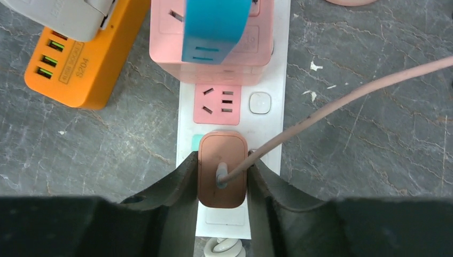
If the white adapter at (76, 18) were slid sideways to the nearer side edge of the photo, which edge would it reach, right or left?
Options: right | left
left
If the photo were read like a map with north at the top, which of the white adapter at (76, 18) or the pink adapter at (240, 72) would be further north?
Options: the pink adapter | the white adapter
the white adapter
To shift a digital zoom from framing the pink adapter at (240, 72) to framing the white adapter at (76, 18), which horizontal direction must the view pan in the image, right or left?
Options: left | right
left
